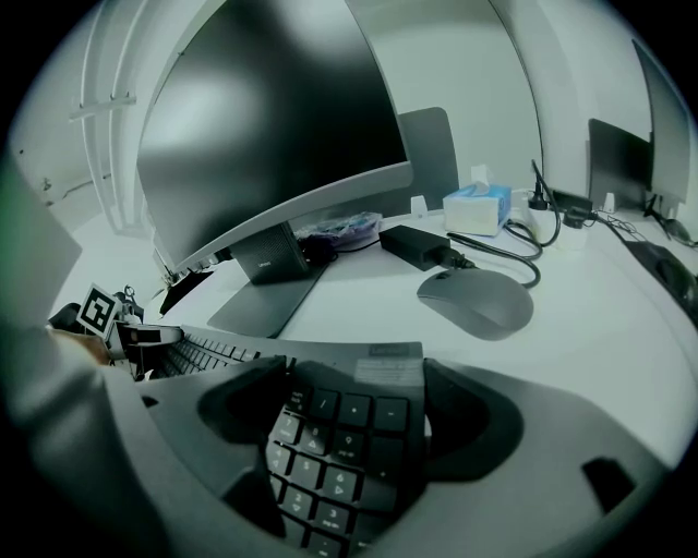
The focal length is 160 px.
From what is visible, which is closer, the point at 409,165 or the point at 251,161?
the point at 409,165

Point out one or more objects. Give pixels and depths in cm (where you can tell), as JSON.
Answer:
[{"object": "grey mouse", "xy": [478, 301], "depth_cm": 11.9}, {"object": "keyboard", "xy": [334, 447]}]

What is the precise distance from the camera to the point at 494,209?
197 mm

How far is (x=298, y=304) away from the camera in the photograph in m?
0.229

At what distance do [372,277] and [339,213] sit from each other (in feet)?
1.017

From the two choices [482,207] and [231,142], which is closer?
[231,142]

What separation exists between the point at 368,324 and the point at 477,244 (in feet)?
0.587

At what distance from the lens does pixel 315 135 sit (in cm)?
9.7

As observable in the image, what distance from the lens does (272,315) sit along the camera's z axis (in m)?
0.216

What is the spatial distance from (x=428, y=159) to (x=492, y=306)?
1.196 feet

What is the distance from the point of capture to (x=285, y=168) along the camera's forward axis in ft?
0.382

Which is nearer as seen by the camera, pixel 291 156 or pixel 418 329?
pixel 291 156

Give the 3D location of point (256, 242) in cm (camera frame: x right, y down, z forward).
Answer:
(-16.7, -6.3, 26.7)

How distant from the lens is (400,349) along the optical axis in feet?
0.333

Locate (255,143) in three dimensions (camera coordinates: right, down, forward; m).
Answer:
(-0.083, -0.118, 0.109)

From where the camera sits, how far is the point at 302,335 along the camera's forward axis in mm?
179

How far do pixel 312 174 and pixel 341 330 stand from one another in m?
0.149

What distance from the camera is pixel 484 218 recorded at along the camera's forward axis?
0.712 feet
